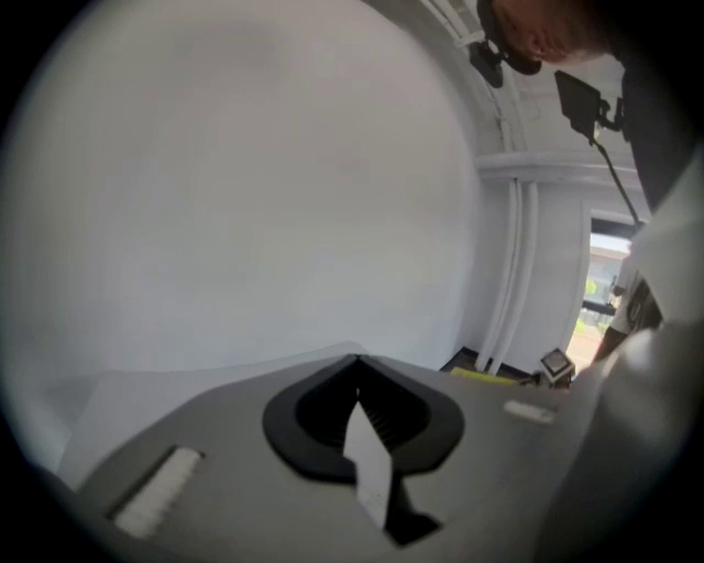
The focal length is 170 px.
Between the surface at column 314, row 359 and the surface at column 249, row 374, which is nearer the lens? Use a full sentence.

Of the surface at column 249, row 374 and the surface at column 314, row 359, the one in front from the camera's view is the surface at column 249, row 374.

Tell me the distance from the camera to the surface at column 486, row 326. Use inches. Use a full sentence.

The image puts the surface at column 486, row 326 at a depth of 56.8 in.

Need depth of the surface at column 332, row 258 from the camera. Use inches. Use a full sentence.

From where the picture was taken, the surface at column 332, row 258 is about 18.0 in away.

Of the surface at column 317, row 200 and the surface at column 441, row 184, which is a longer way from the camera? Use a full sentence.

In terms of distance to the camera, between the surface at column 317, row 200 and the surface at column 441, row 184 the larger belongs to the surface at column 441, row 184.

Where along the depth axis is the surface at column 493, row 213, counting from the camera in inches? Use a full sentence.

The surface at column 493, row 213 lies at roughly 48.6 in from the camera.

